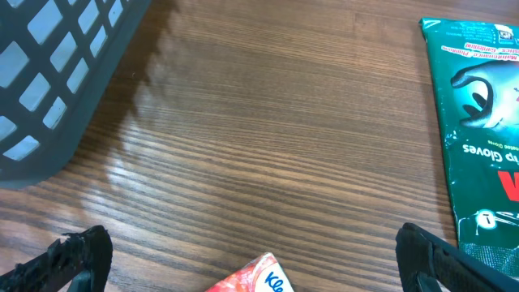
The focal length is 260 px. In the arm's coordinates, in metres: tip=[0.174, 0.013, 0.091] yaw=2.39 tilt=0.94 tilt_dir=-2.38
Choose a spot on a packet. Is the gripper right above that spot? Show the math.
Packet: pixel (473, 48)
Where the gripper would land: (247, 260)
Offset right in the image ≈ 0.248 m
Offset up in the image ≈ 0.226 m
Image right, in the arm's axes = (cos(yaw), sin(yaw)) = (cos(2.39), sin(2.39)) = (-0.731, 0.683)
Image up, in the arm's axes = (-sin(yaw), cos(yaw)) = (-0.683, -0.731)
Move = offset right × image right + offset up × image up = 0.248 × (-0.731, 0.683) + 0.226 × (-0.683, -0.731) = (-0.336, 0.004) m
Target = tip + move = (0.174, 0.013) + (-0.336, 0.004) = (-0.162, 0.017) m
Distance to move = √((-0.336)² + 0.004²) = 0.336 m
Lined up (within 0.02 m)? 0.336 ≥ 0.02, so no
